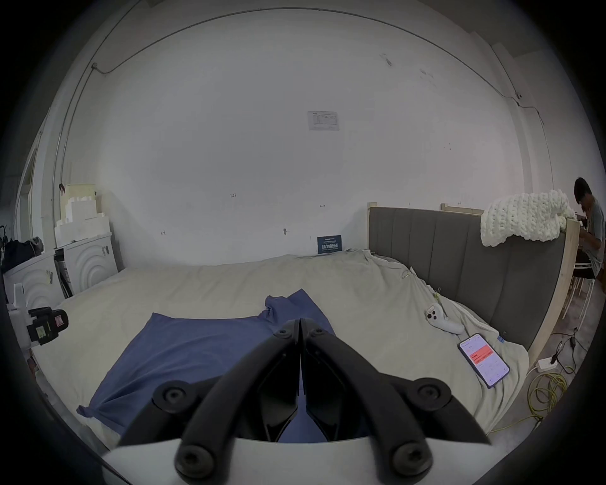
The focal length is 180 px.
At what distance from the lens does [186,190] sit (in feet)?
3.59

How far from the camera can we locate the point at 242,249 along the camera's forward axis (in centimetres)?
122.0

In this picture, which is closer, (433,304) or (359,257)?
(433,304)

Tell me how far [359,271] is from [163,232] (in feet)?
4.63

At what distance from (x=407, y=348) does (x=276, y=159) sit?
122.4cm

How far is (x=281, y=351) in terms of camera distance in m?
0.07

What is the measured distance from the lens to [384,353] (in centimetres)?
34.9

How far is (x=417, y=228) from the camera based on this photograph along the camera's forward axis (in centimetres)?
66.0

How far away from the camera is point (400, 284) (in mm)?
629

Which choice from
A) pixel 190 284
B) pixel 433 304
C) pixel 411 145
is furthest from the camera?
pixel 411 145

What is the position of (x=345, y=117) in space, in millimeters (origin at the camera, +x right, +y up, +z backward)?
(315, 935, -1103)

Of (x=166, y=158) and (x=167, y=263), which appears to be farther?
(x=167, y=263)

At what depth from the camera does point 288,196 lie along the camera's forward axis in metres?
1.19

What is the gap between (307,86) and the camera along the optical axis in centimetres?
101.7

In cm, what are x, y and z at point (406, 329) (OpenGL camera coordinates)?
(28.3, -23.8, -40.6)

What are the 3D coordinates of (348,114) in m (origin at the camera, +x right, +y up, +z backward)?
(0.342, 0.965, -1.099)

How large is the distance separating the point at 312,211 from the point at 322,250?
0.28 meters

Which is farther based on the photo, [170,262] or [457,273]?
[170,262]

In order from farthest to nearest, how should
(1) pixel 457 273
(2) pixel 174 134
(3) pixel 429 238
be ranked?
(2) pixel 174 134 → (3) pixel 429 238 → (1) pixel 457 273

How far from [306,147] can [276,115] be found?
0.34 metres

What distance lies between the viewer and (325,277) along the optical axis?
0.80 meters

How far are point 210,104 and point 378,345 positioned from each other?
1673mm

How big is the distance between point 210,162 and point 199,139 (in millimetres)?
218
